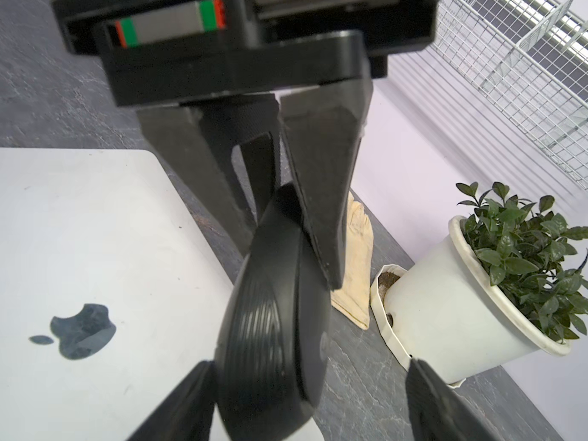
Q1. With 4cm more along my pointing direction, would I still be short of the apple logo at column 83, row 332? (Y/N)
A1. Y

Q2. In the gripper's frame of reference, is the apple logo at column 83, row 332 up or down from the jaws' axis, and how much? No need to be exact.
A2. 2in down

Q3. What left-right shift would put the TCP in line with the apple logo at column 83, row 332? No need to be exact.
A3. 5in to the left

